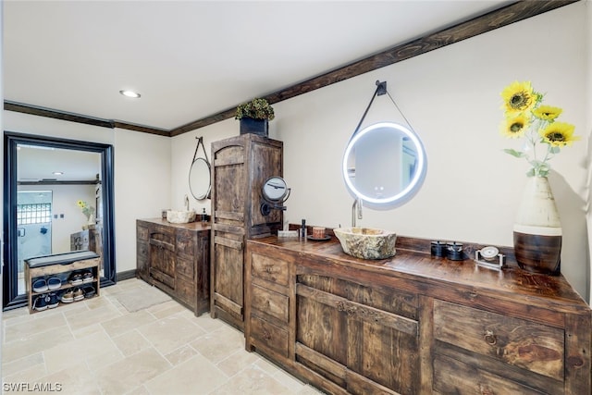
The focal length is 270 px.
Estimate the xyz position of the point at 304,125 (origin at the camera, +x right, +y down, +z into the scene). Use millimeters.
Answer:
(87, -717, 2637)

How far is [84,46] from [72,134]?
218 cm

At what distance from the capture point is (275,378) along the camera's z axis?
1988 millimetres

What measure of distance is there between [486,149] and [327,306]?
1450mm

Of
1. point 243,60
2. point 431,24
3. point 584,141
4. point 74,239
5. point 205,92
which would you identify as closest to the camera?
point 584,141

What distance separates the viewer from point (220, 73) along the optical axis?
2.47 metres

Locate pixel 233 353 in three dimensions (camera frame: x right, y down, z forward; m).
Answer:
(-0.54, 1.34, 2.28)

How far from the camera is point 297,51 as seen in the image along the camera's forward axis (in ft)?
6.88

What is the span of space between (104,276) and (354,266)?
154 inches

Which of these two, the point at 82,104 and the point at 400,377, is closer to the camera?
the point at 400,377

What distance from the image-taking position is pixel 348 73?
2299mm

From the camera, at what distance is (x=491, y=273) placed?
4.69 ft

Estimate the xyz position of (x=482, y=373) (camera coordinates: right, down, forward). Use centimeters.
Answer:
(87, 82, 124)

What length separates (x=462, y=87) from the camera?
178 centimetres

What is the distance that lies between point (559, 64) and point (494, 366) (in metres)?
1.66

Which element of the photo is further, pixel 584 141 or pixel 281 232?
pixel 281 232

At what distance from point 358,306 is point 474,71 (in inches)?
66.8

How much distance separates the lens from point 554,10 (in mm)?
1510

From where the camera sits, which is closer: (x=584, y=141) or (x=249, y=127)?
(x=584, y=141)

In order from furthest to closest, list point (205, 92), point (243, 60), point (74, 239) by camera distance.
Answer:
1. point (74, 239)
2. point (205, 92)
3. point (243, 60)

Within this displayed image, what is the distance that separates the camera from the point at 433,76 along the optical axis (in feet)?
6.23

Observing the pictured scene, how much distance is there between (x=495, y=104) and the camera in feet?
5.48

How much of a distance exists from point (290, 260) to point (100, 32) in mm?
2094
